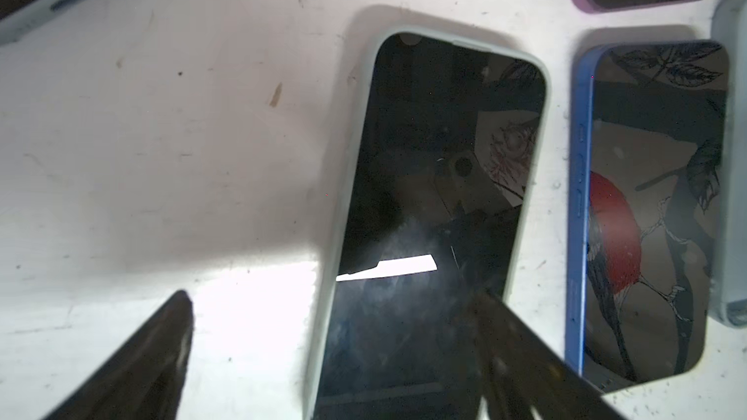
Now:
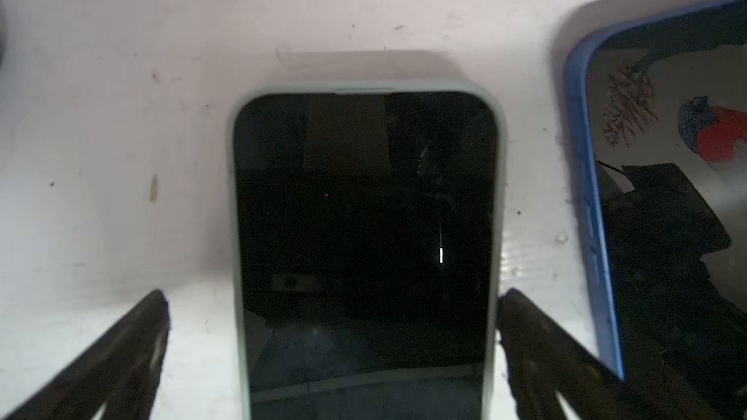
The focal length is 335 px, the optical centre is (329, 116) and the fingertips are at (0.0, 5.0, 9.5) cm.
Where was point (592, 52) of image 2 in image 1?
[599, 57]
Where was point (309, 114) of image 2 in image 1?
[413, 62]
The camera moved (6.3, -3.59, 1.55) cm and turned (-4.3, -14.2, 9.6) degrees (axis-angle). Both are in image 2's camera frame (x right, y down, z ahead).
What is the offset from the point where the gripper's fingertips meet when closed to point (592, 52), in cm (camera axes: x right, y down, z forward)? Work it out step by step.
Match in image 1: (599, 57)
Lens distortion: small
Without the rotation = (599, 57) rotated by (4.3, 14.2, -9.6) degrees = (762, -58)
Shift in x = 762 - 592 = 170 px
Pixels from centre = 762 - 329 = 433 px
Depth = (focal length * move right - pixels from centre * move ahead) / shift = (335 * 6.3 - 433 * 1.55) / 170 = (2110.5 - 671.15) / 170 = 1439.35 / 170 = 8.5 cm
Right of the camera = (x - centre x) * depth / focal length = (592 - 329) * 8.5 / 335 = 6.7 cm
Down from the camera = (y - centre y) * depth / focal length = (52 - 116) * 8.5 / 335 = -1.6 cm
Offset = (right, down, depth) - fingertips = (6.7, -1.6, 8.5) - (0.0, 5.0, 9.5) = (6.7, -6.6, -1.0) cm
Would the fingertips close on that exact spot? no
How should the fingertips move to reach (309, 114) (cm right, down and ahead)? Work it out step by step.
Match in image 1: (413, 62)
Lens distortion: small
Without the rotation = (413, 62) rotated by (4.3, 14.2, -9.6) degrees = (497, 7)
Shift in x = 497 - 309 = 188 px
Pixels from centre = 497 - 329 = 168 px
Depth = (focal length * move right - pixels from centre * move ahead) / shift = (335 * 6.3 - 168 * 1.55) / 188 = (2110.5 - 260.4) / 188 = 1850.1 / 188 = 9.8 cm
Right of the camera = (x - centre x) * depth / focal length = (309 - 329) * 9.8 / 335 = -0.6 cm
Down from the camera = (y - centre y) * depth / focal length = (114 - 116) * 9.8 / 335 = -0.1 cm
Offset = (right, down, depth) - fingertips = (-0.6, -0.1, 9.8) - (0.0, 5.0, 9.5) = (-0.6, -5.1, 0.3) cm
Would the fingertips close on that exact spot? no
